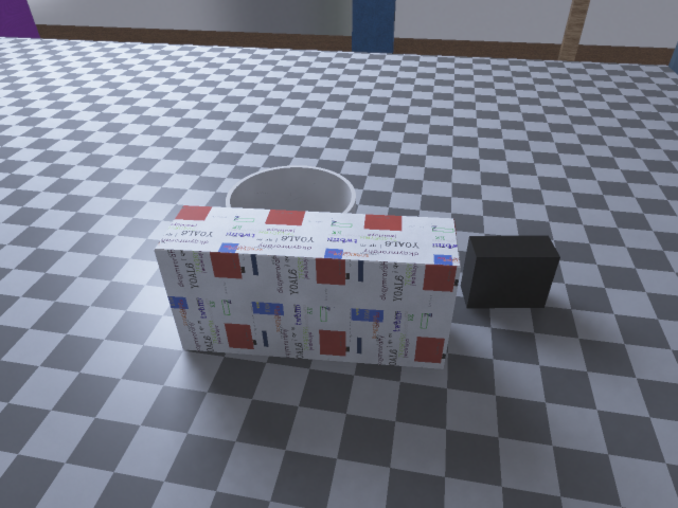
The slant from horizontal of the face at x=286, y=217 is 0°.
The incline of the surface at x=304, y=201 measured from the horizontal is 83°.
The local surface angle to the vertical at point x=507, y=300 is 0°.
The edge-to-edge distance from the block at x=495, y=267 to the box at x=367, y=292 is 1.0 inches.
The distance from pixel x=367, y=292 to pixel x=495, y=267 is 4.6 inches.
